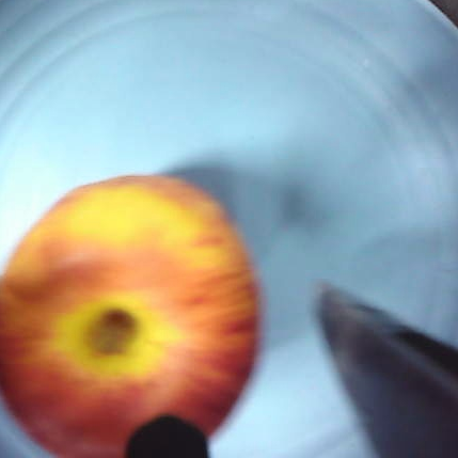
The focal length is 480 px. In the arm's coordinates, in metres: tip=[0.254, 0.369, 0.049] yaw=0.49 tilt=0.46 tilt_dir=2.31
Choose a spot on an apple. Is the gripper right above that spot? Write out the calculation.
Apple: at (125, 363)
Spot straight below the gripper: (159, 293)
Error right in the picture ≈ -0.004 m
Error up in the picture ≈ -0.012 m
Picture right, in the arm's axes = (cos(yaw), sin(yaw)) = (cos(0.49), sin(0.49)) = (0.882, 0.471)
Picture up, in the arm's axes = (-sin(yaw), cos(yaw)) = (-0.471, 0.882)
Move = error right * picture right + error up * picture up = -0.004 * (0.882, 0.471) + (-0.012) * (-0.471, 0.882) = (0.002, -0.012) m
Goal = tip + move = (0.254, 0.369) + (0.002, -0.012) = (0.256, 0.357) m
Distance to move = sqrt(0.002^2 + (-0.012)^2) = 0.012 m
Lined up (within 0.02 m)? 0.012 < 0.02, so yes
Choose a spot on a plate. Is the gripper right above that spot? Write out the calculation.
Plate: at (184, 85)
Spot straight below the gripper: (159, 293)
Error right in the picture ≈ 0.004 m
Error up in the picture ≈ 0.066 m
Picture right, in the arm's axes = (cos(yaw), sin(yaw)) = (cos(0.49), sin(0.49)) = (0.882, 0.471)
Picture up, in the arm's axes = (-sin(yaw), cos(yaw)) = (-0.471, 0.882)
Move = error right * picture right + error up * picture up = 0.004 * (0.882, 0.471) + 0.066 * (-0.471, 0.882) = (-0.028, 0.060) m
Goal = tip + move = (0.254, 0.369) + (-0.028, 0.060) = (0.226, 0.429) m
Distance to move = sqrt((-0.028)^2 + 0.060^2) = 0.066 m
Lined up (within 0.02 m)? 0.066 >= 0.02, so no
